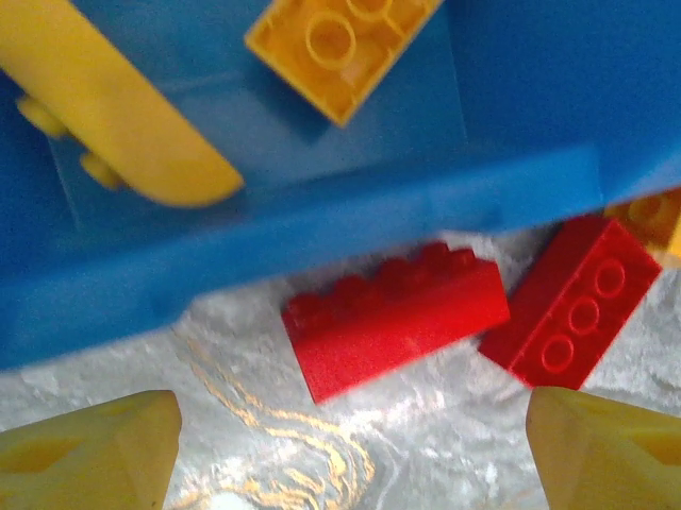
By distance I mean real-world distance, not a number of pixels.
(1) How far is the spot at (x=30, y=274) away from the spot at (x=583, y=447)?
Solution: The Euclidean distance from the spot at (x=30, y=274) to the spot at (x=583, y=447) measures 10.2 centimeters.
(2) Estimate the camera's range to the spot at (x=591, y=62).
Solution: The distance from the camera to the spot at (x=591, y=62) is 10.0 centimeters.
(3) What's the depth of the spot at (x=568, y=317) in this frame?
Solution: The spot at (x=568, y=317) sits 14.3 centimeters from the camera.
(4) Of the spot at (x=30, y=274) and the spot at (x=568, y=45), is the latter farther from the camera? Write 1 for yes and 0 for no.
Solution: 1
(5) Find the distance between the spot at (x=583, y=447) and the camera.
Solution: Seen from the camera, the spot at (x=583, y=447) lies at a depth of 7.2 centimeters.
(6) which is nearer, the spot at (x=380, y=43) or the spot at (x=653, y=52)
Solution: The nearer to the camera, of the spot at (x=380, y=43) and the spot at (x=653, y=52), is the spot at (x=653, y=52).
